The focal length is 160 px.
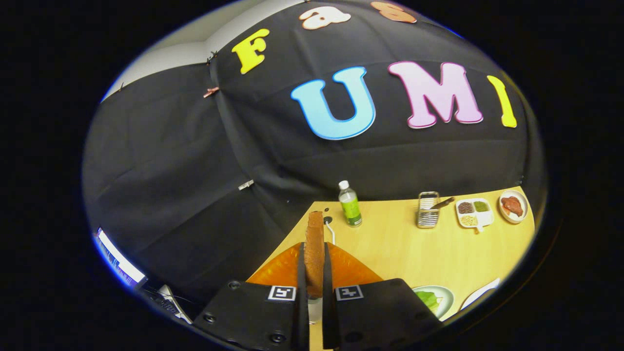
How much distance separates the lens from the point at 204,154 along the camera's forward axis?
719mm

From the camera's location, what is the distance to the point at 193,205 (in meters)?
0.639

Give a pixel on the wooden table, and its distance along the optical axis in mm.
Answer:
[414,248], 364 mm

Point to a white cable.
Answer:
[332, 231]

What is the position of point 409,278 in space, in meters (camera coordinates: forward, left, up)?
(0.282, -0.237, -0.283)

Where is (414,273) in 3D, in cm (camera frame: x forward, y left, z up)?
(28.9, -25.3, -27.2)

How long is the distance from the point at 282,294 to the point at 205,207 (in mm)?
854

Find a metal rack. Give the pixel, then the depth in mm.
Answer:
(428,210), 424 mm

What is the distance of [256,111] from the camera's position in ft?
2.406

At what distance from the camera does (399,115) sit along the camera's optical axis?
0.480m

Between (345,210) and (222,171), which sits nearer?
(345,210)

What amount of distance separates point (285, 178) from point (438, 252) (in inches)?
32.55

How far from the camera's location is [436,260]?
289 mm

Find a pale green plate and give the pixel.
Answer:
(445,297)

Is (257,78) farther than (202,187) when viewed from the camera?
No

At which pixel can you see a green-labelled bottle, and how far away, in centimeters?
[350,204], 54.2 centimeters

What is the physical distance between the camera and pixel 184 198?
1.995 ft

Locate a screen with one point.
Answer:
[119,263]

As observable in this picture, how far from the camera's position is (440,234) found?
0.359 meters

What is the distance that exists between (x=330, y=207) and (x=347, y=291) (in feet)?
2.349

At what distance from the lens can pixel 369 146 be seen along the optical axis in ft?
1.965

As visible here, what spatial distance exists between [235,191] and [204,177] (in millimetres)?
212
